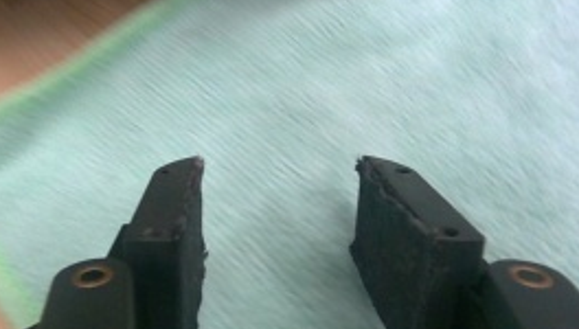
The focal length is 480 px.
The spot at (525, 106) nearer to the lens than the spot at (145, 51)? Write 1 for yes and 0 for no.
1

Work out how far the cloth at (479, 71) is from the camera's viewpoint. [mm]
From the viewpoint of this photo, the cloth at (479, 71) is 145 mm away.

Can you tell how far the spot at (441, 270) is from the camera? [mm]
From the viewpoint of this photo, the spot at (441, 270) is 70 mm away.

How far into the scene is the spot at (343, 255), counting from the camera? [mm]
The distance from the camera to the spot at (343, 255) is 117 mm.

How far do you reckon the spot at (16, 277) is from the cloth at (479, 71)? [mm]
The distance separating the spot at (16, 277) and the cloth at (479, 71) is roughly 141 mm.

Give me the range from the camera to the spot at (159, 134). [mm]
The spot at (159, 134) is at a depth of 140 mm.

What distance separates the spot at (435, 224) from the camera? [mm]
The spot at (435, 224) is at a depth of 73 mm.

